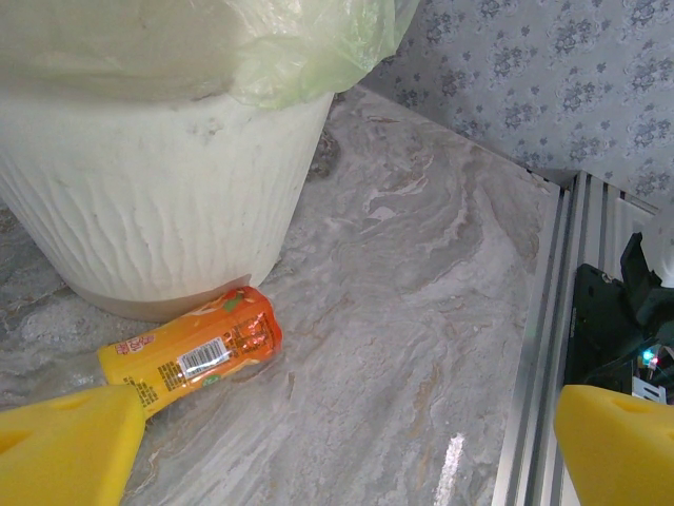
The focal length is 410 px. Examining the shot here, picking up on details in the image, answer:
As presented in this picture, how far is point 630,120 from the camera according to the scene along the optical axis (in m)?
0.594

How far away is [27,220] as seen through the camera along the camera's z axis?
0.843 ft

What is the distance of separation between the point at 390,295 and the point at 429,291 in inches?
1.87

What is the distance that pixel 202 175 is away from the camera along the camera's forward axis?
21.6 cm

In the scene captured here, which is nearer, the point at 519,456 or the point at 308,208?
the point at 519,456

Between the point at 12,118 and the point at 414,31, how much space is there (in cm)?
60.6

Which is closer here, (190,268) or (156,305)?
(190,268)

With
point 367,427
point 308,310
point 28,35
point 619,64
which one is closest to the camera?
point 28,35

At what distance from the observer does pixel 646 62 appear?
54.1 centimetres

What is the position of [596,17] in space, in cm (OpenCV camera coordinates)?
(33.1, -30.7, 53.1)

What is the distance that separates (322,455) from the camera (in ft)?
1.090

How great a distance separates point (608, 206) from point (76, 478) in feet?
2.390

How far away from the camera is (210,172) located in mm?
217

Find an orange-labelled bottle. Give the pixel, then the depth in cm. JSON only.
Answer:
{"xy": [200, 353], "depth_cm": 29.9}

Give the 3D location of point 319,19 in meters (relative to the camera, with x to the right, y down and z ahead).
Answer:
(-0.009, -0.091, 0.159)

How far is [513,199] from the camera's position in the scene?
0.583 meters

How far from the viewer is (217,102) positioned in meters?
0.180

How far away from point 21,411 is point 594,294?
560mm
